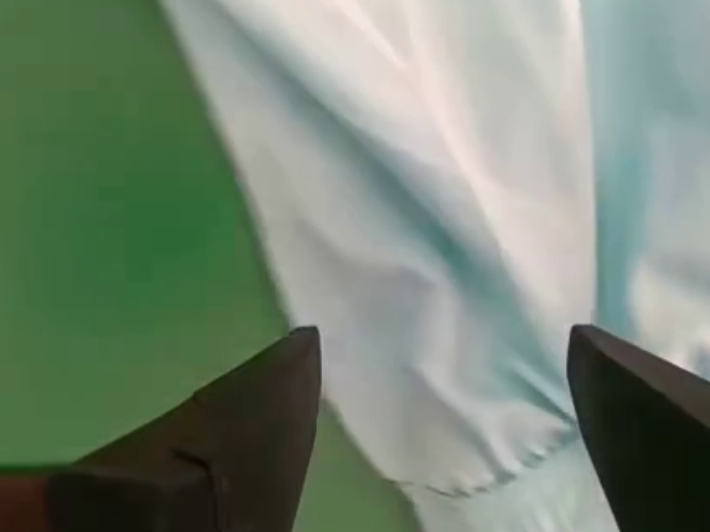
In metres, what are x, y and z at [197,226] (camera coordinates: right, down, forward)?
(-0.041, -0.010, 0.148)

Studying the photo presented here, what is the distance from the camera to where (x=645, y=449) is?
79 millimetres

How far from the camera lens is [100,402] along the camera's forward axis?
0.148m

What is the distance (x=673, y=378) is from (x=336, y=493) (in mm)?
120

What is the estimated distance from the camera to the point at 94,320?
5.70 inches

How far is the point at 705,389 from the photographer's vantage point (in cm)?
7.2

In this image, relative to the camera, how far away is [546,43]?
152 millimetres

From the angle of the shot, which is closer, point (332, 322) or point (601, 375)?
point (601, 375)

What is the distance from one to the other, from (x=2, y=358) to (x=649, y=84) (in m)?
0.195

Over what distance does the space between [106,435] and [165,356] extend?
0.082 feet

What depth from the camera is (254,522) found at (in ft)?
0.225

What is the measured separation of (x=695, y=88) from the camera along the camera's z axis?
0.545ft

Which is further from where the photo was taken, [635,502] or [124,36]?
[124,36]

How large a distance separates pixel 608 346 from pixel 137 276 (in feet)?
0.370

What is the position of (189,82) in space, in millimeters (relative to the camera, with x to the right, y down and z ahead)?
(-41, -46, 142)

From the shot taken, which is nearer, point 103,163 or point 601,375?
point 601,375

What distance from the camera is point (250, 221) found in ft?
0.495

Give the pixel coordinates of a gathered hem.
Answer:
(510,457)
